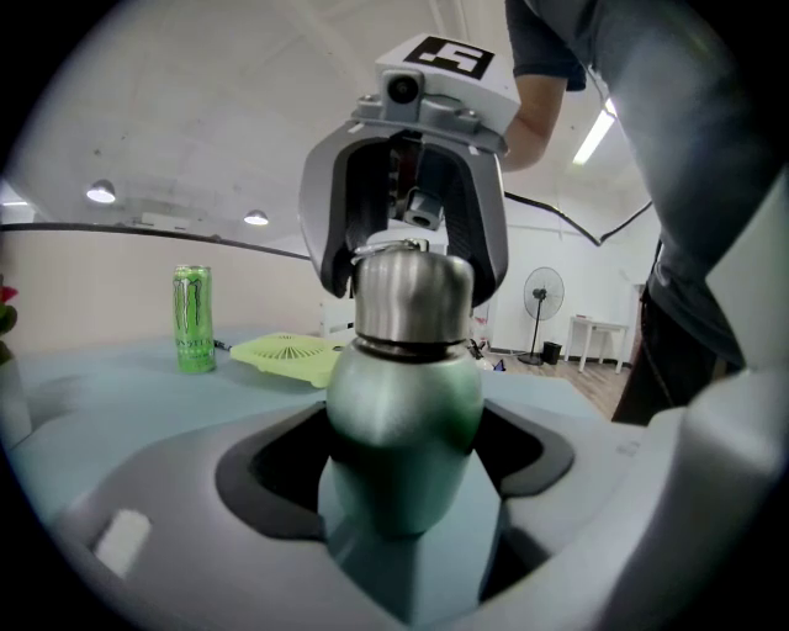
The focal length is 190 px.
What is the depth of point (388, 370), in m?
0.059
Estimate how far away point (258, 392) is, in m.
0.177
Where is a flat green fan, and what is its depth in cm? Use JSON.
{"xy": [290, 356], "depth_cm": 22.2}
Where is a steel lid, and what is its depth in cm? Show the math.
Pixel: (413, 296)
Edge pixels: (412, 344), (415, 250)
Apparent span = sqrt((415 - 412)^2 + (344 - 250)^2) = 94 px
True span: about 3.1 cm
Depth = focal length * true span / apparent span = 190 * 3.1 / 94 = 6.3 cm
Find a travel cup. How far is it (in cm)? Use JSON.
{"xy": [403, 406], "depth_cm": 5.6}
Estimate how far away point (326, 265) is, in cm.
6.5
